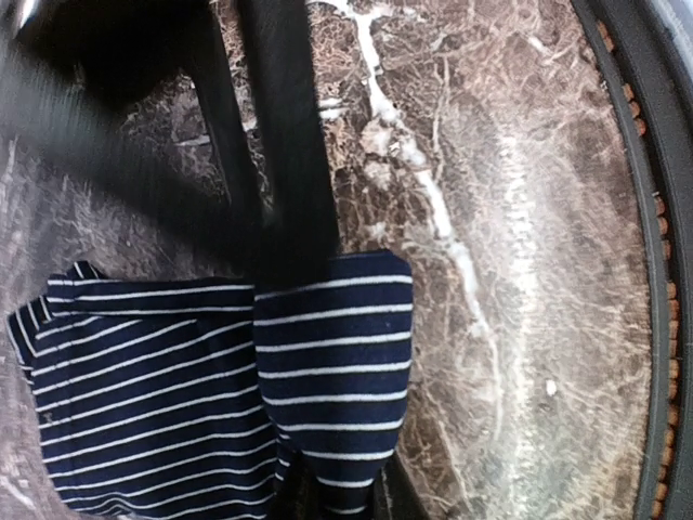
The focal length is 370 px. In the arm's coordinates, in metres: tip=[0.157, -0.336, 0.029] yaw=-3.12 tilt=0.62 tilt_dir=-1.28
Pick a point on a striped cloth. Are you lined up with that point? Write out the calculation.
Striped cloth: at (181, 392)
Spot straight below the gripper: (346, 458)
Error right in the image ≈ -0.062 m
Error up in the image ≈ 0.012 m
Image right, in the arm's axes = (cos(yaw), sin(yaw)) = (cos(-3.12), sin(-3.12)) = (-1.000, -0.022)
Image up, in the arm's axes = (-sin(yaw), cos(yaw)) = (0.022, -1.000)
Move = error right × image right + error up × image up = -0.062 × (-1.000, -0.022) + 0.012 × (0.022, -1.000) = (0.062, -0.011) m
Target = tip + move = (0.157, -0.336) + (0.062, -0.011) = (0.219, -0.347) m
Length of the move = √(0.062² + (-0.011)²) = 0.063 m
Lined up (within 0.02 m)? 0.063 ≥ 0.02, so no
